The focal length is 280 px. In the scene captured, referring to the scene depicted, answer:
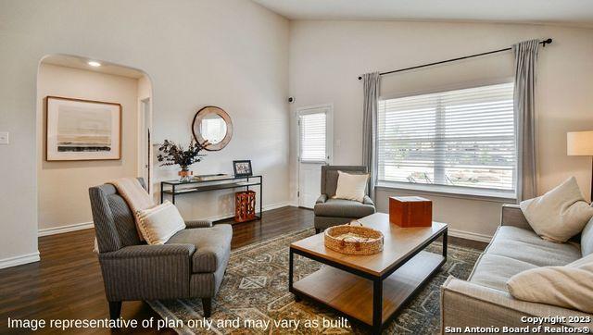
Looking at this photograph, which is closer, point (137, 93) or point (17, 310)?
point (17, 310)

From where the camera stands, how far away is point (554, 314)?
3.27ft

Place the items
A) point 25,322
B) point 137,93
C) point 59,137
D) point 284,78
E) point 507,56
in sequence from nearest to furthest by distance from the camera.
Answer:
point 25,322
point 507,56
point 59,137
point 137,93
point 284,78

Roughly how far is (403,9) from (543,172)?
264 centimetres

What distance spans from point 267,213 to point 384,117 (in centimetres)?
261

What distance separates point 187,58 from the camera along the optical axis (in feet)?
13.7

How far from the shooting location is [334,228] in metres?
2.30

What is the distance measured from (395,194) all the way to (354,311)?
9.23 ft

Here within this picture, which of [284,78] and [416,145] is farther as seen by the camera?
[284,78]

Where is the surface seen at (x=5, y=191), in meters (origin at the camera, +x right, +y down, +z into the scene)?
(-2.87, 0.23, 2.76)

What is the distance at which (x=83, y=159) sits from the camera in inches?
168

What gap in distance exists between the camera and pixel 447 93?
3.88m

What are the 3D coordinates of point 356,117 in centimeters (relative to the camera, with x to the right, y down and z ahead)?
(103, -85, 481)

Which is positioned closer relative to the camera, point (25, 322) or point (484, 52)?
point (25, 322)

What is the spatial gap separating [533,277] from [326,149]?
424 centimetres

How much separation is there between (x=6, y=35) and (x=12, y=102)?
2.11 ft

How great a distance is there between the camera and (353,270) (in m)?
1.74

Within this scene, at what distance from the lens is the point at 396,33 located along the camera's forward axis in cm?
431

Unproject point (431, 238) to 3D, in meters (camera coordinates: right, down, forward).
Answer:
(1.10, 0.58, 2.28)

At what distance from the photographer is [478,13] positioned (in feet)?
10.8

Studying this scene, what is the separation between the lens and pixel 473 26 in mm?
3637

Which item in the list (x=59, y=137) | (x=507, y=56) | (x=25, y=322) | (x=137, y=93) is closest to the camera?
(x=25, y=322)

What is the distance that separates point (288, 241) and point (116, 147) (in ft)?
10.8
